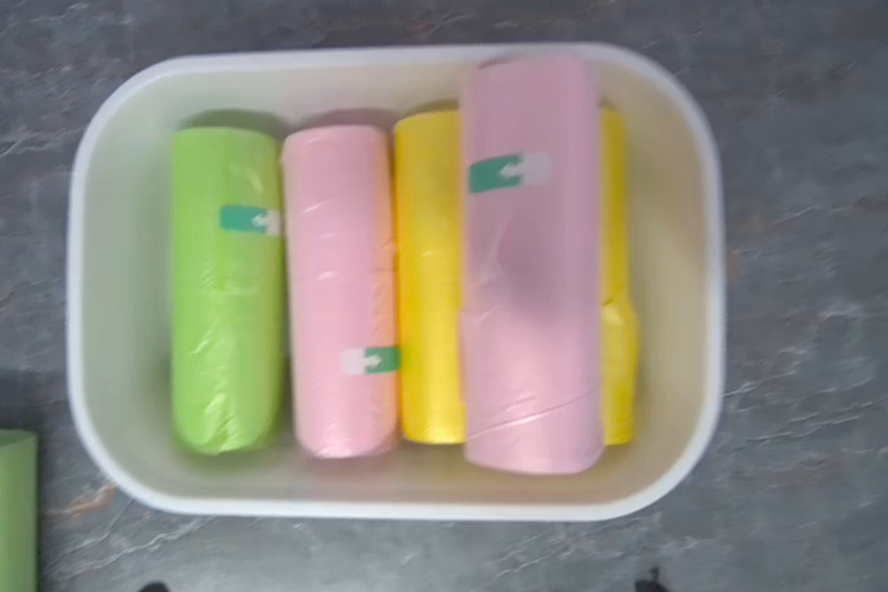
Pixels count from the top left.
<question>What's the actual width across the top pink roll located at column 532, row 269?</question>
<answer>about 0.047 m</answer>
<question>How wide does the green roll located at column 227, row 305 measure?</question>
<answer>about 0.047 m</answer>
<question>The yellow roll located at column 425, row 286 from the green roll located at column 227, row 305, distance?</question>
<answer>about 0.083 m</answer>
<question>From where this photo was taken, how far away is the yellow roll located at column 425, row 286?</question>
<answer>about 0.224 m</answer>
